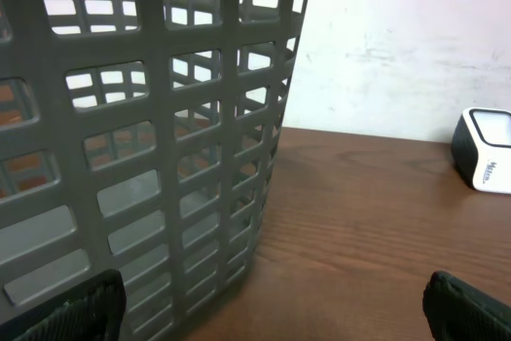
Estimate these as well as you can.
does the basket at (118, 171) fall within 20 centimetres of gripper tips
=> Yep
